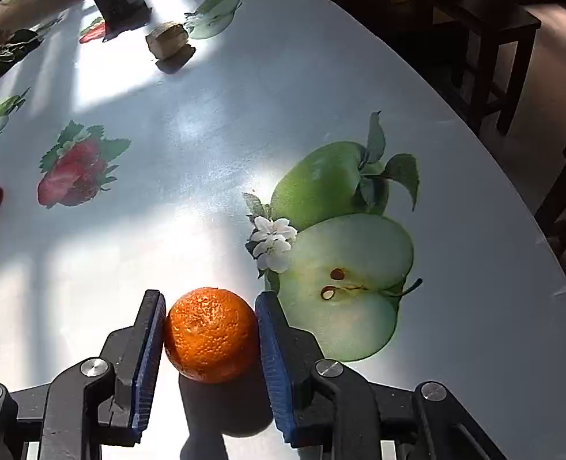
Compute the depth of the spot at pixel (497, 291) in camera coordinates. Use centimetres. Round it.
10 centimetres
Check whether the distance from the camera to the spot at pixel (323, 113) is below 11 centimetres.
Nope
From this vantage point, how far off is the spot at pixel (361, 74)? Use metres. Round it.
0.15 metres
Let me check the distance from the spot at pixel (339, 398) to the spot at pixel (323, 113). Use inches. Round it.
5 inches
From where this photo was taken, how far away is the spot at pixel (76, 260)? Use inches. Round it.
6 inches
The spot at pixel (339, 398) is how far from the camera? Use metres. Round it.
0.07 metres
